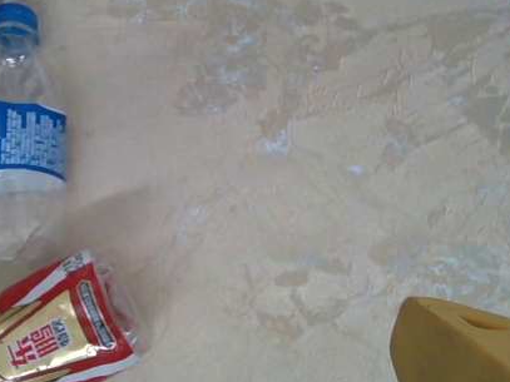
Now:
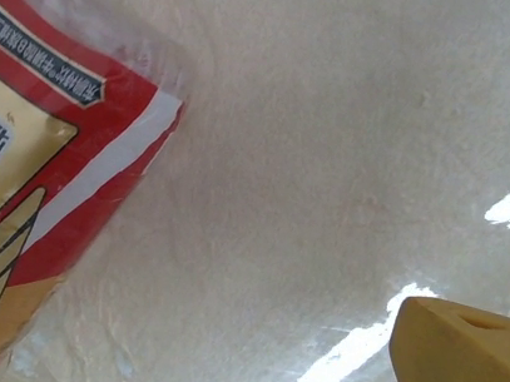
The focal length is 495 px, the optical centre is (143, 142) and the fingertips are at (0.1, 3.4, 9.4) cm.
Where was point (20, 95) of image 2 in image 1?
[82, 330]
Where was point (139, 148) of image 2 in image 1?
[113, 370]
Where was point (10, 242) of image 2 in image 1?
out of view
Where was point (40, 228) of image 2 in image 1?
out of view
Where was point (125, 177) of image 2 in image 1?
[100, 378]
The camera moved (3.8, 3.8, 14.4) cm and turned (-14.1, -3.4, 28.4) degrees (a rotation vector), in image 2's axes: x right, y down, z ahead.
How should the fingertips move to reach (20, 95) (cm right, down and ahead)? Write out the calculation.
In image 1: (82, 330)
Lens distortion: small
Corrected for the turn = (82, 330) rotated by (14.1, 3.4, -28.4) degrees = (176, 203)
Disparity in x = 176 - 20 = 156 px
Pixels from centre = 176 - 143 = 33 px
Depth = (focal length * move right - pixels from centre * move ahead) / disparity = (495 * 3.8 - 33 * 14.4) / 156 = (1881 - 475.2) / 156 = 1405.8 / 156 = 9.0 cm
Right of the camera = (x - centre x) * depth / focal length = (20 - 143) * 9.0 / 495 = -2.2 cm
Down from the camera = (y - centre y) * depth / focal length = (95 - 142) * 9.0 / 495 = -0.9 cm
Offset = (right, down, depth) - fingertips = (-2.2, -0.9, 9.0) - (0.1, 3.4, 9.4) = (-2.3, -4.3, -0.4) cm
Between the fingers? no
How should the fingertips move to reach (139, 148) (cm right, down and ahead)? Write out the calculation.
In image 1: (113, 370)
Lens distortion: small
Corrected for the turn = (113, 370) rotated by (14.1, 3.4, -28.4) degrees = (218, 221)
Disparity in x = 218 - 139 = 79 px
Pixels from centre = 218 - 143 = 75 px
Depth = (focal length * move right - pixels from centre * move ahead) / disparity = (495 * 3.8 - 75 * 14.4) / 79 = (1881 - 1080) / 79 = 801 / 79 = 10.1 cm
Right of the camera = (x - centre x) * depth / focal length = (139 - 143) * 10.1 / 495 = -0.1 cm
Down from the camera = (y - centre y) * depth / focal length = (148 - 142) * 10.1 / 495 = 0.1 cm
Offset = (right, down, depth) - fingertips = (-0.1, 0.1, 10.1) - (0.1, 3.4, 9.4) = (-0.2, -3.3, 0.7) cm
Between the fingers? no
